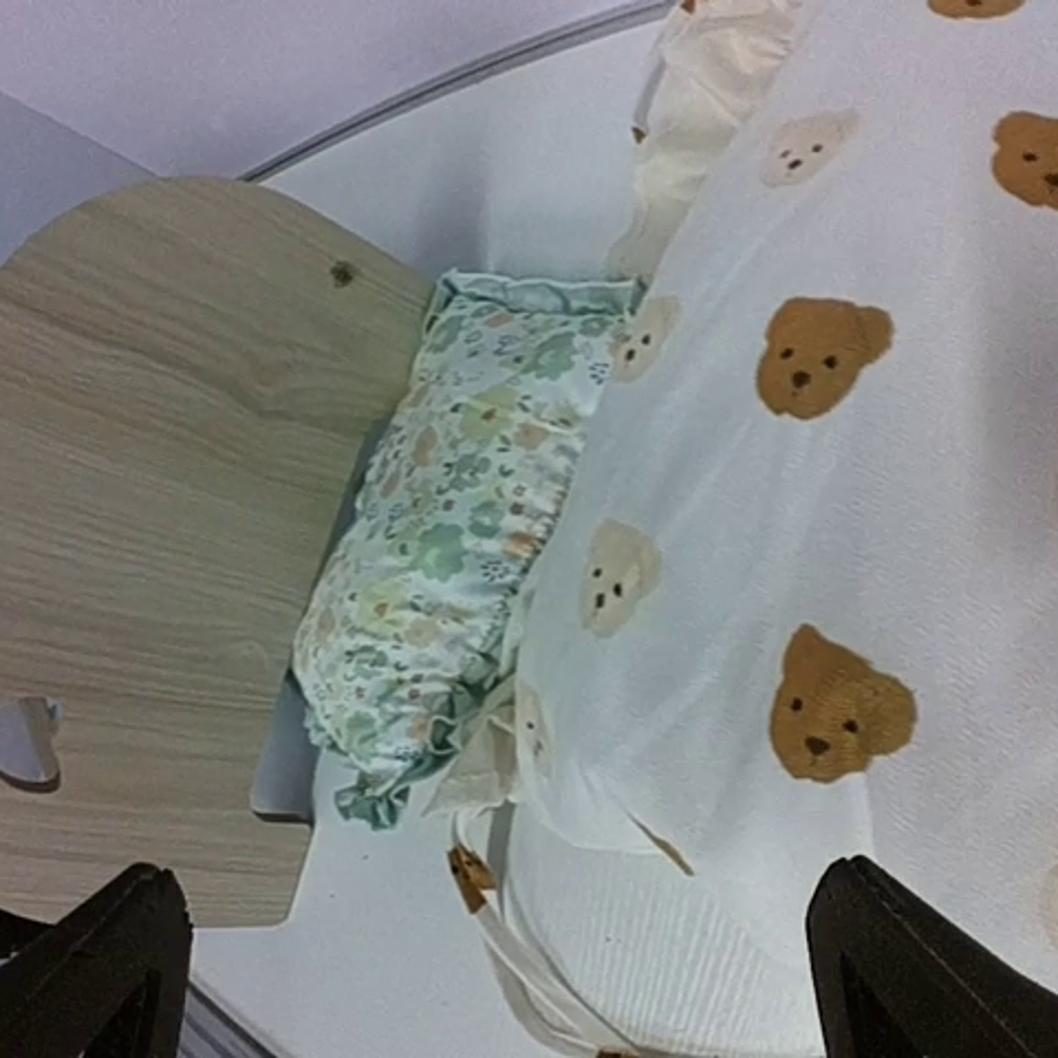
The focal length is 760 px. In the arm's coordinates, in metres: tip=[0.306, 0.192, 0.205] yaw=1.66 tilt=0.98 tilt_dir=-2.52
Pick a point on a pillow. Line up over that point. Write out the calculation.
Pillow: pixel (463, 490)
Spot straight below the gripper: (740, 848)
Error right in the picture ≈ -0.123 m
Error up in the picture ≈ 0.139 m
Picture right, in the arm's axes = (cos(yaw), sin(yaw)) = (cos(1.66), sin(1.66)) = (-0.089, 0.996)
Picture up, in the arm's axes = (-sin(yaw), cos(yaw)) = (-0.996, -0.089)
Move = error right * picture right + error up * picture up = -0.123 * (-0.089, 0.996) + 0.139 * (-0.996, -0.089) = (-0.127, -0.135) m
New position = tip + move = (0.306, 0.192) + (-0.127, -0.135) = (0.179, 0.057) m
Length of the move = sqrt((-0.127)^2 + (-0.135)^2) = 0.185 m
Lined up already (within 0.02 m)? 0.185 >= 0.02, so no
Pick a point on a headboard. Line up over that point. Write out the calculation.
Headboard: pixel (170, 375)
Spot straight below the gripper: (740, 848)
Error right in the picture ≈ -0.220 m
Error up in the picture ≈ 0.192 m
Picture right, in the arm's axes = (cos(yaw), sin(yaw)) = (cos(1.66), sin(1.66)) = (-0.089, 0.996)
Picture up, in the arm's axes = (-sin(yaw), cos(yaw)) = (-0.996, -0.089)
Move = error right * picture right + error up * picture up = -0.220 * (-0.089, 0.996) + 0.192 * (-0.996, -0.089) = (-0.172, -0.236) m
New position = tip + move = (0.306, 0.192) + (-0.172, -0.236) = (0.134, -0.044) m
Length of the move = sqrt((-0.172)^2 + (-0.236)^2) = 0.292 m
Lined up already (within 0.02 m)? 0.292 >= 0.02, so no
